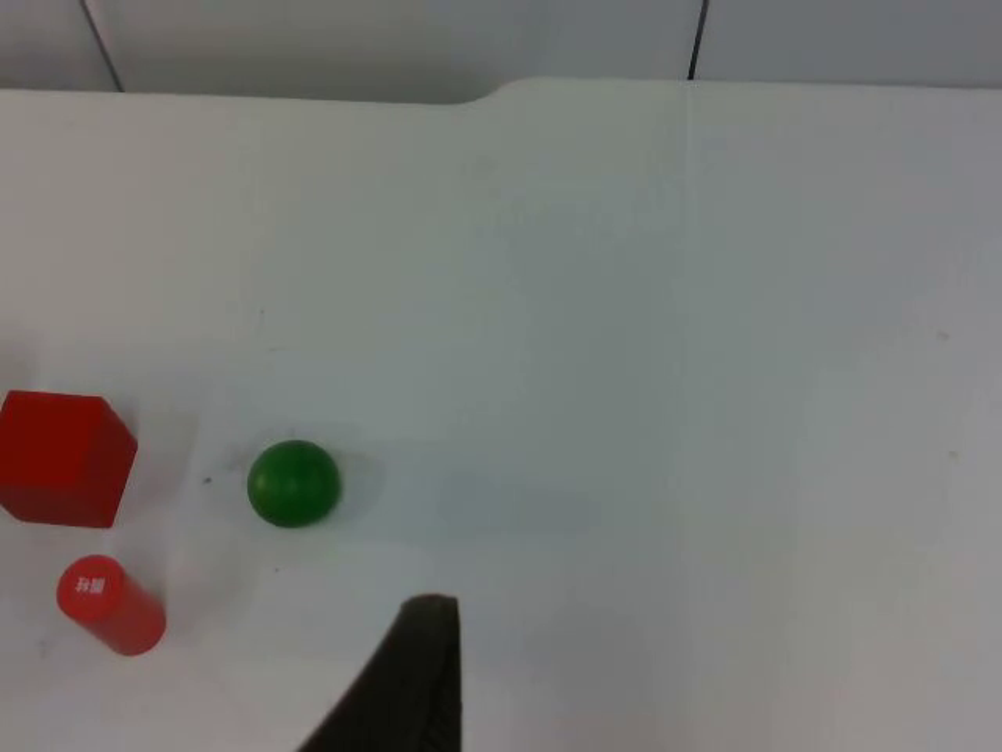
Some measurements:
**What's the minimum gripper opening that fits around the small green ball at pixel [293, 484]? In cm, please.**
about 4.5 cm

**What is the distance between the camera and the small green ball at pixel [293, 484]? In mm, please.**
about 455 mm

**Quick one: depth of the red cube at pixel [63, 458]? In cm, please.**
about 44.7 cm

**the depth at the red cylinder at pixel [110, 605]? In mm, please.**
about 401 mm

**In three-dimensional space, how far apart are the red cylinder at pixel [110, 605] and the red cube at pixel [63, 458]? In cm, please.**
about 8.5 cm

